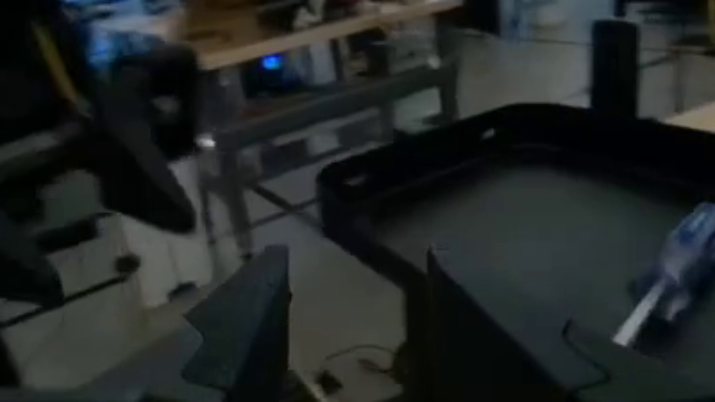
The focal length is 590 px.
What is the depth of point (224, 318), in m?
0.075
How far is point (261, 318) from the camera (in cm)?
7.7
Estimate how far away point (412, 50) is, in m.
2.749
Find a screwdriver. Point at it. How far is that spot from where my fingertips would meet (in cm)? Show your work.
Where the fingertips would meet: at (354, 265), depth ≈ 10.9 cm
Screwdriver: at (680, 276), depth ≈ 27.5 cm
Ahead = object depth - fingertip depth = 27.5 - 10.9 = 16.6 cm
Right of the fingertips ≈ 17.1 cm
Down from the fingertips ≈ 3.4 cm
Straight-line distance = sqrt(ahead^2 + right^2 + down^2) = sqrt(16.6^2 + 17.1^2 + 3.4^2) = 24.1 cm
